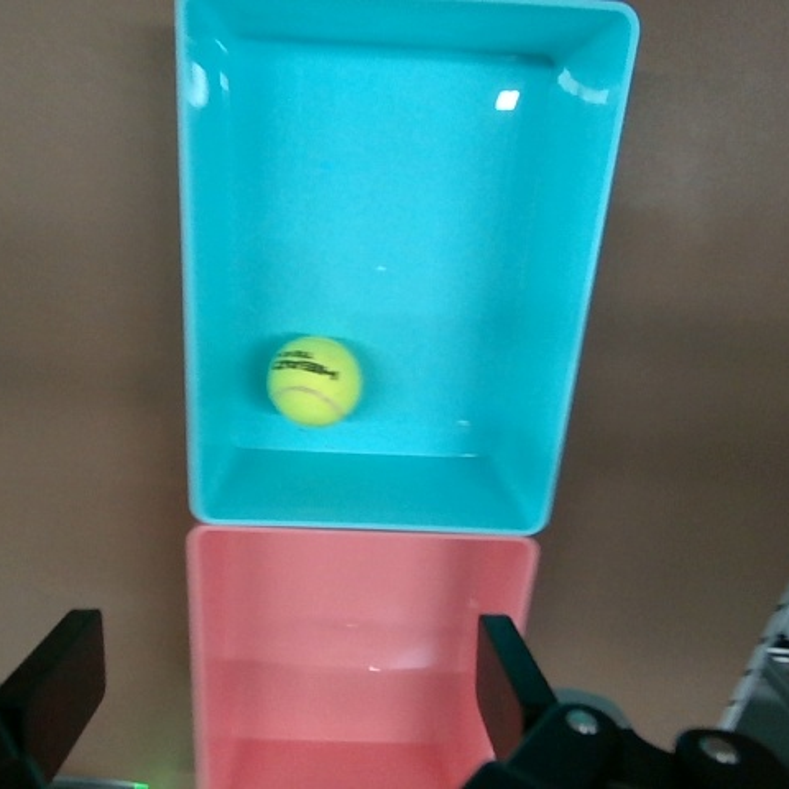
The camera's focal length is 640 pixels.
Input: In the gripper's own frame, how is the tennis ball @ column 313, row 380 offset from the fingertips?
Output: In the tool frame, the offset from the fingertips to the tennis ball @ column 313, row 380 is 0.3 centimetres left, 4.0 centimetres up and 26.8 centimetres forward.
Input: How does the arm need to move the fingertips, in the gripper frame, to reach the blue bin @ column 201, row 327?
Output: Move 6.7 centimetres left, 7.5 centimetres up and 22.1 centimetres forward.
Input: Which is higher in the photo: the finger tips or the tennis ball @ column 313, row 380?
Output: In the photo, the tennis ball @ column 313, row 380 appears higher than the finger tips.
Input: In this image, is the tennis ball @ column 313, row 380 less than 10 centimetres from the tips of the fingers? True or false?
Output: False
